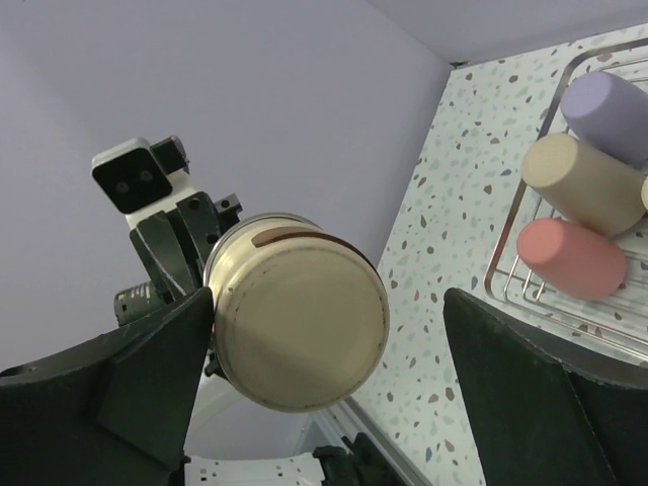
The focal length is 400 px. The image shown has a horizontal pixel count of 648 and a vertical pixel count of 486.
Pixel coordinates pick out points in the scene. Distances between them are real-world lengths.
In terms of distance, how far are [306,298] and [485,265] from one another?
1.774 feet

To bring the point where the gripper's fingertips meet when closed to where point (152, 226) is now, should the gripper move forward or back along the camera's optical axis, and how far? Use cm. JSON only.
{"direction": "forward", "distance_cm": 11.7}

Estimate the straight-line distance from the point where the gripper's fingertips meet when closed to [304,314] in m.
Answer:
0.012

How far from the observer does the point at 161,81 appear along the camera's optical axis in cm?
63.6

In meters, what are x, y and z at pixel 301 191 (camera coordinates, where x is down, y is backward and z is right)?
(-0.112, -0.783, -0.060)

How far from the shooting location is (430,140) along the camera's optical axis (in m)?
0.824

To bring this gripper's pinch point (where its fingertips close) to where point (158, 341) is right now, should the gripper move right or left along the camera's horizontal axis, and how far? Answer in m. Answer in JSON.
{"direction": "left", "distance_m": 0.043}

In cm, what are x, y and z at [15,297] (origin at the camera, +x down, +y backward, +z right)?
(7.5, -61.8, -49.7)

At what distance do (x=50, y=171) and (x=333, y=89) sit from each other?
19.65 inches

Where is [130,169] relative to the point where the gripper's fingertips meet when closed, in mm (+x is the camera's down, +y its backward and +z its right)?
(-73, -127, -140)

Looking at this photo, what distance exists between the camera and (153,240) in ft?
0.860

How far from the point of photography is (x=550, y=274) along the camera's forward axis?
1.359 ft

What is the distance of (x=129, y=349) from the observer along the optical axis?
88 millimetres

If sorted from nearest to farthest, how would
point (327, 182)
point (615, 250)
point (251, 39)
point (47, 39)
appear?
point (615, 250) → point (47, 39) → point (251, 39) → point (327, 182)

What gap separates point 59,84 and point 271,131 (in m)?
0.329

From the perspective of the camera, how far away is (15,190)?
0.588 meters

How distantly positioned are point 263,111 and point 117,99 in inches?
9.22

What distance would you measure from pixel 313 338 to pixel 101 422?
3.09 inches

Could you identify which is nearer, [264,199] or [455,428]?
[455,428]

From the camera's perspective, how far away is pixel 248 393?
14.4cm

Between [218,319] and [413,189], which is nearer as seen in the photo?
[218,319]

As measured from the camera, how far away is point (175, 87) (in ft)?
2.120

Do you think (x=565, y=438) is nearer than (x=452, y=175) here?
Yes

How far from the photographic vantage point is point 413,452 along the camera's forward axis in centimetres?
63.5

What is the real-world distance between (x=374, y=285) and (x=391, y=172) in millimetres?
744

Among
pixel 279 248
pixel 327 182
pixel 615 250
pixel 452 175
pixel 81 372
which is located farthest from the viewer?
pixel 327 182

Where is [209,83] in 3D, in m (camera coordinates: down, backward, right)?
(-0.279, -0.666, -0.207)
